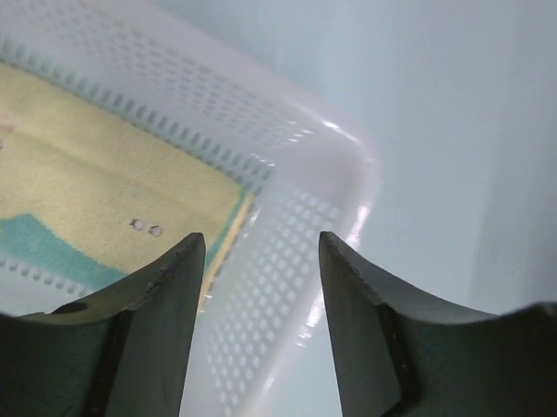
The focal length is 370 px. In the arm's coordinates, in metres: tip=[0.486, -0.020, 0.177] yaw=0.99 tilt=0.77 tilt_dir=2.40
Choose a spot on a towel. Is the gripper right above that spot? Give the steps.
Towel: at (87, 182)
Going straight down, the gripper lands at: (238, 198)
Offset right in the image ≈ -0.112 m
Offset up in the image ≈ 0.016 m
Image right, in the arm's axes = (cos(yaw), sin(yaw)) = (cos(0.99), sin(0.99)) = (0.549, 0.836)
Image up, in the arm's axes = (-sin(yaw), cos(yaw)) = (-0.836, 0.549)
Move = offset right * image right + offset up * image up = -0.112 * (0.549, 0.836) + 0.016 * (-0.836, 0.549) = (-0.075, -0.085) m
Target = tip + move = (0.486, -0.020) + (-0.075, -0.085) = (0.411, -0.105) m
Distance to move = sqrt((-0.075)^2 + (-0.085)^2) = 0.113 m
Lined up (within 0.02 m)? 0.113 >= 0.02, so no
